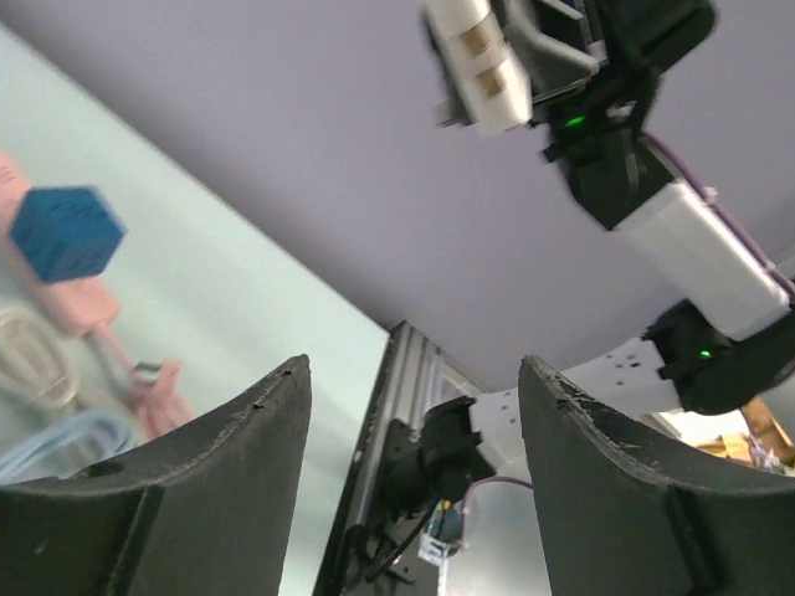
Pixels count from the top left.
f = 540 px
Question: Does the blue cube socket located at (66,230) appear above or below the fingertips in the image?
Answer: above

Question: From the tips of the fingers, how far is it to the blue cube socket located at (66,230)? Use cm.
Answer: 42

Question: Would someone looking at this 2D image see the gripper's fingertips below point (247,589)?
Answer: no

